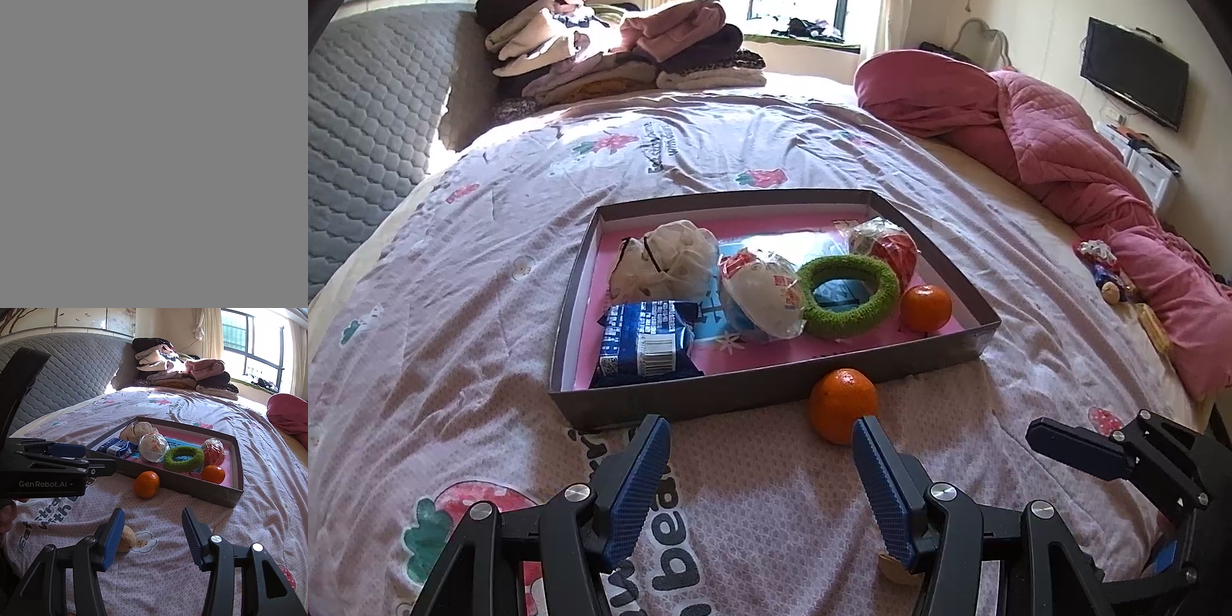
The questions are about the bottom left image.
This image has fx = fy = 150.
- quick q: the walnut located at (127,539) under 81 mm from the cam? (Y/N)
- N
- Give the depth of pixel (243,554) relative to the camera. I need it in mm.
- 59 mm
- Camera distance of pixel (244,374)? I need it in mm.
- 2334 mm
